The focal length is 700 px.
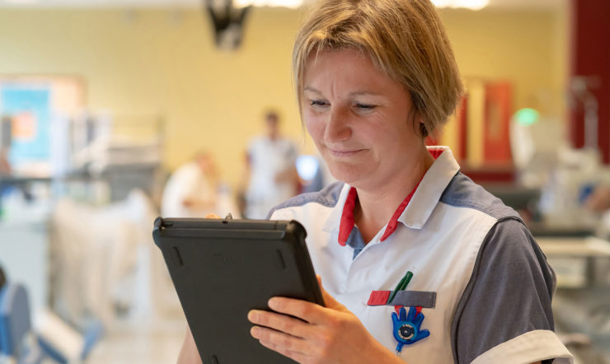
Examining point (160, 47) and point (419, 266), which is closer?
point (419, 266)

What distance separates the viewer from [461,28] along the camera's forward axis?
11.1 m

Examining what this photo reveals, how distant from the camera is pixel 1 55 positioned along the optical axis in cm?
1062

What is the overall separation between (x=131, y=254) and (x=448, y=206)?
417 centimetres

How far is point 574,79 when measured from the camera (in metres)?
7.32

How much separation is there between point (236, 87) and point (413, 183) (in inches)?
396

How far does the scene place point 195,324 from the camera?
0.96 meters

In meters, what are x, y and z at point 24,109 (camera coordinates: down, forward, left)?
(-1.13, 10.82, 4.33)

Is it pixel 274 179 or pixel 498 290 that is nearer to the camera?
pixel 498 290

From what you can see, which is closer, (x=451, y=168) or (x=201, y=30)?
(x=451, y=168)

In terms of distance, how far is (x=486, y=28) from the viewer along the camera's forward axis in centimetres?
1112

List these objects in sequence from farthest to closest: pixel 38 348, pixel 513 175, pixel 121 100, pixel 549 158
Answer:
pixel 121 100 > pixel 513 175 > pixel 549 158 > pixel 38 348

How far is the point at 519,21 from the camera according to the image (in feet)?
36.7

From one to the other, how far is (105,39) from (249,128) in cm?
258

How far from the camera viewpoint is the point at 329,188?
48.4 inches

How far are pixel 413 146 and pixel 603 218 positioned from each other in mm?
3754

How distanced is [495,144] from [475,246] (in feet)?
34.5

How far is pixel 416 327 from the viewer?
952 mm

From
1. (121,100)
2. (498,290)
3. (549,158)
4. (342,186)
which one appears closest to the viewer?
(498,290)

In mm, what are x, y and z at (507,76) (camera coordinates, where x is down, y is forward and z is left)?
(-1684, 11141, -3217)

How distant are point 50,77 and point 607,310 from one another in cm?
968

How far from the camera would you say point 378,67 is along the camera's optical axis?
3.01 ft

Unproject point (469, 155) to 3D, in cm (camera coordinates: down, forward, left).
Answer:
(-42, 1103, -259)
